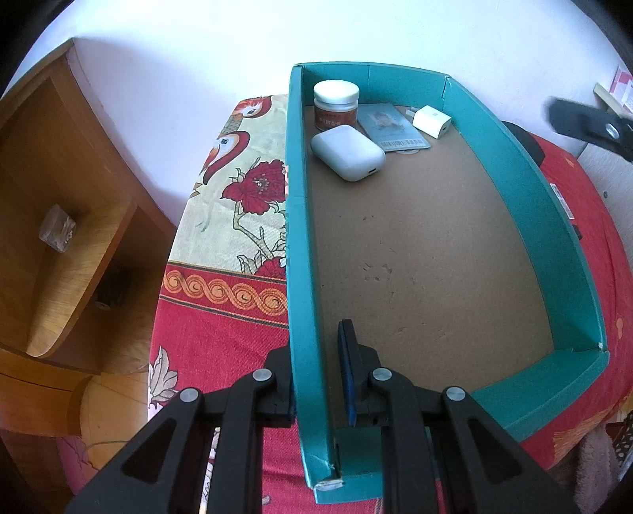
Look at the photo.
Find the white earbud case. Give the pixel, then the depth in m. <348, 152>, 0.18 meters
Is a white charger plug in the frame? Yes
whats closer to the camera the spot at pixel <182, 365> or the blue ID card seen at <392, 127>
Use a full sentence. Between the blue ID card seen at <392, 127> and the spot at pixel <182, 365>, the nearer to the camera turns out to be the spot at pixel <182, 365>.
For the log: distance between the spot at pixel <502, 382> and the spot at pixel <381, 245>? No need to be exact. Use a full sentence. The spot at pixel <381, 245> lies at a distance from the spot at pixel <502, 382> of about 0.14 meters.
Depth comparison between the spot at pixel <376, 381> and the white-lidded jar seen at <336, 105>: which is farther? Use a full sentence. Given the spot at pixel <376, 381> and the white-lidded jar seen at <336, 105>, the farther one from the lens is the white-lidded jar seen at <336, 105>.
